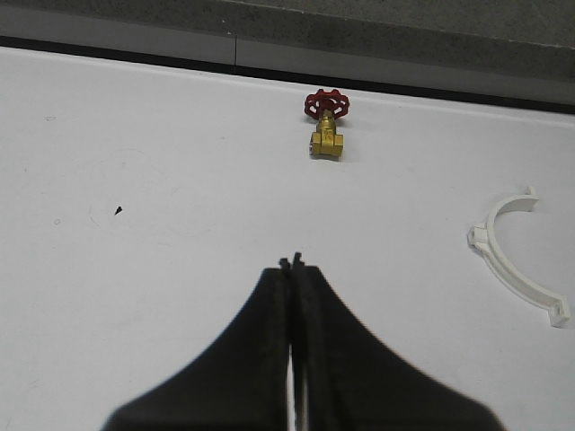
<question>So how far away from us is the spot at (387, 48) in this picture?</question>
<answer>About 20.7 in</answer>
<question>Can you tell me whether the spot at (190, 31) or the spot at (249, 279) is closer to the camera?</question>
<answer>The spot at (249, 279)</answer>
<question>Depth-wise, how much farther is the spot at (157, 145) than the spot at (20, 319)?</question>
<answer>About 5.2 in</answer>
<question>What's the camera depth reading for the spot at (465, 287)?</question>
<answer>About 15.9 in</answer>
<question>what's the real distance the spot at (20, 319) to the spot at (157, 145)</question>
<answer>About 8.2 in</answer>
